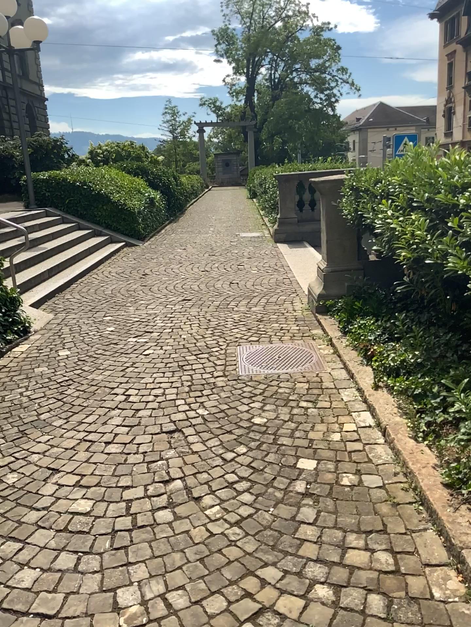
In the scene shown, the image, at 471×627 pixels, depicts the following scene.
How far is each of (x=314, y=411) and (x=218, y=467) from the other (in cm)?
87

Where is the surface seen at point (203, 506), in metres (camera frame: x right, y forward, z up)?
(-0.14, 2.44, -0.94)

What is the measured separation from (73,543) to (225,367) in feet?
7.11

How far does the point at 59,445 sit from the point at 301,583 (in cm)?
170

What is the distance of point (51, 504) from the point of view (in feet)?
8.23

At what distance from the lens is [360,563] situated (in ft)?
6.71

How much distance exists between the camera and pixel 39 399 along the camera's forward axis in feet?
12.3

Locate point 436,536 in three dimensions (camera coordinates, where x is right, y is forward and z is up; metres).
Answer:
(0.83, 2.13, -0.94)

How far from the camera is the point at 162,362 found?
4.46 metres

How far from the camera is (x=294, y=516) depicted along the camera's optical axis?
7.70 ft

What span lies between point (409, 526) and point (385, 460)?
53 centimetres

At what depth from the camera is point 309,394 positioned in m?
3.64

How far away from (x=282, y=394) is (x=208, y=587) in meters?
1.80

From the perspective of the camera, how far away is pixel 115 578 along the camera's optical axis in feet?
6.66

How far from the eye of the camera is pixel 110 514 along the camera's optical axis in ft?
7.93

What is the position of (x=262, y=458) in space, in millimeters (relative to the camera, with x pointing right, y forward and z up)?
(154, 2863, -833)

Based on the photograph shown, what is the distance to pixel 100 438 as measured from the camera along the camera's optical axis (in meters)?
3.13
